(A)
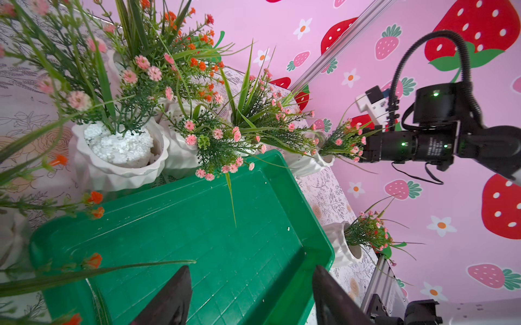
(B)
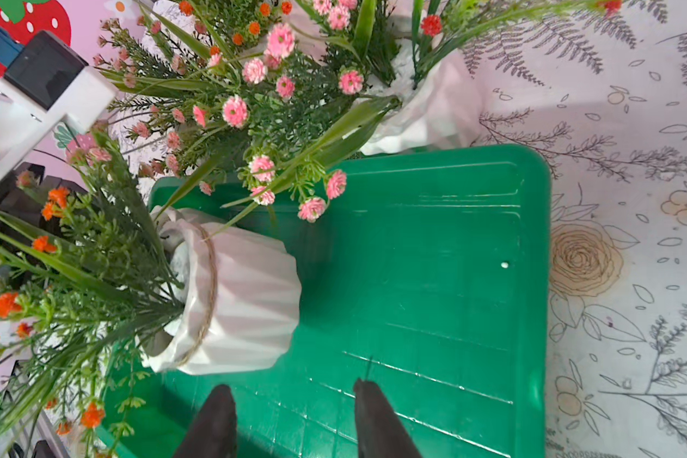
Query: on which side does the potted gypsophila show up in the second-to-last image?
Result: right
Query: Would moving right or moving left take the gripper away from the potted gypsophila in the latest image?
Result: right
